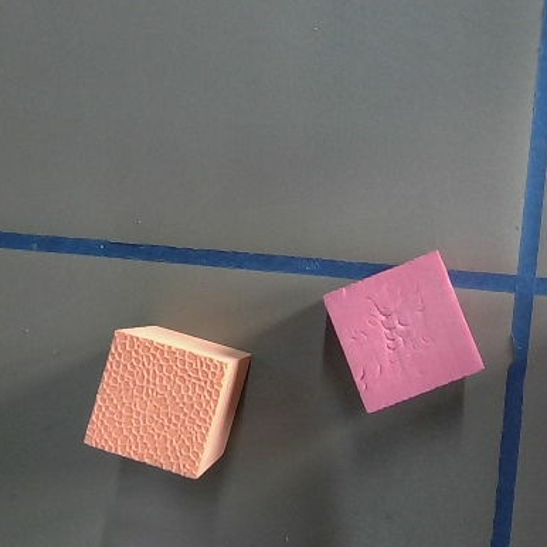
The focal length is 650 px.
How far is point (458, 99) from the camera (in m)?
0.368
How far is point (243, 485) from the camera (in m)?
0.379
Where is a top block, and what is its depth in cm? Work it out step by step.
Pixel: (403, 330)
Opposite edges: (379, 272), (426, 390)
Span in the image = sqrt((426 - 379)^2 + (390 - 272)^2) = 127 px
Physical span: about 6.0 cm
Depth = focal length * physical span / span in the image = 650 * 6.0 / 127 = 30.7 cm
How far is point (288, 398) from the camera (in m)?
0.377
